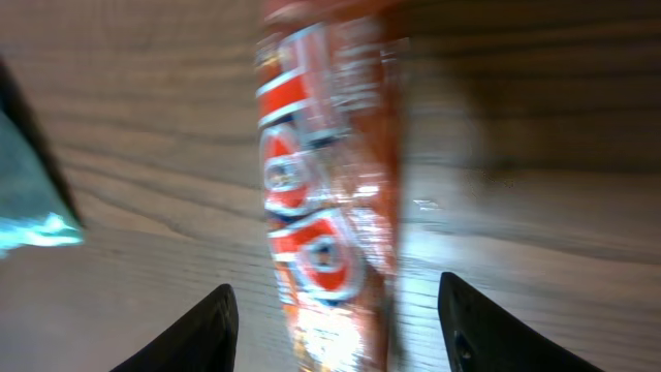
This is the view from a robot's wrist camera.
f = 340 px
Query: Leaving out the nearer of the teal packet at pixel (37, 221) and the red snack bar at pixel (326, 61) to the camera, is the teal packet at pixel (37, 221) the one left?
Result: yes
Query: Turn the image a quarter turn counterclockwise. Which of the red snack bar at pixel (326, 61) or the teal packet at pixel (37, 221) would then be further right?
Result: the teal packet
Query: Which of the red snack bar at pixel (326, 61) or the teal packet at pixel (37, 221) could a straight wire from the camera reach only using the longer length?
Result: the teal packet
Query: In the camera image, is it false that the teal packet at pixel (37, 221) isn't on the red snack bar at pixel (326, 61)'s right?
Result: no
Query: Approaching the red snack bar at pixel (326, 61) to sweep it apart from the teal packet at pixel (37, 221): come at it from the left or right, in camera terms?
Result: left
